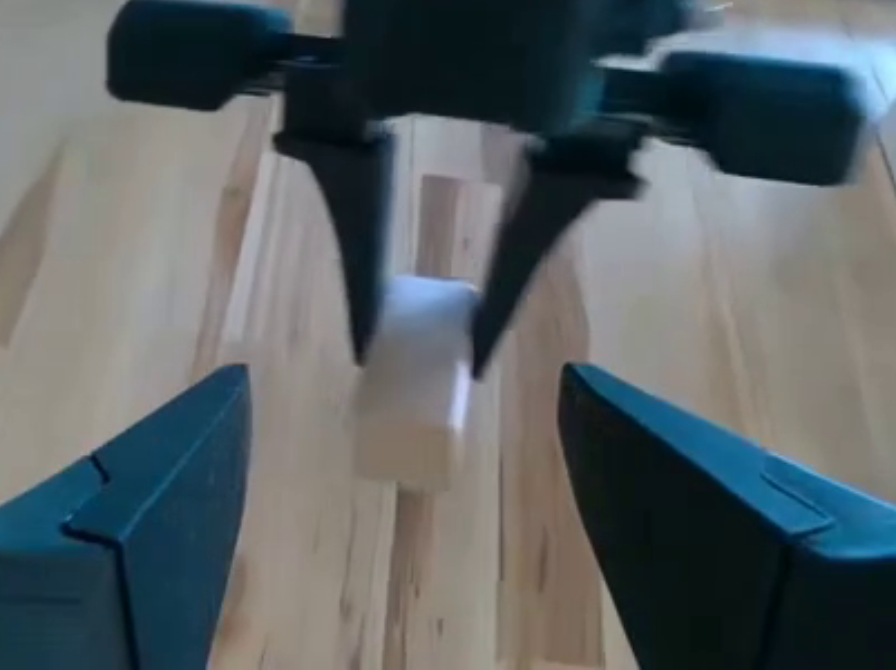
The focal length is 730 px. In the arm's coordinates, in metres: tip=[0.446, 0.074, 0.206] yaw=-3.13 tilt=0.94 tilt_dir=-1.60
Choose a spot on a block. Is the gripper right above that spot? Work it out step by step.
Block: pixel (414, 391)
Where the gripper would land: (336, 608)
Offset right in the picture ~ 0.016 m
Offset up in the picture ~ 0.043 m
Picture right, in the arm's axes = (cos(yaw), sin(yaw)) = (cos(-3.13), sin(-3.13)) = (-1.000, -0.012)
Picture up, in the arm's axes = (-sin(yaw), cos(yaw)) = (0.012, -1.000)
Move = offset right * picture right + offset up * picture up = 0.016 * (-1.000, -0.012) + 0.043 * (0.012, -1.000) = (-0.015, -0.043) m
Goal = tip + move = (0.446, 0.074) + (-0.015, -0.043) = (0.431, 0.031) m
Distance to move = sqrt((-0.015)**2 + (-0.043)**2) = 0.046 m
Lined up (within 0.02 m)? 0.046 >= 0.02, so no
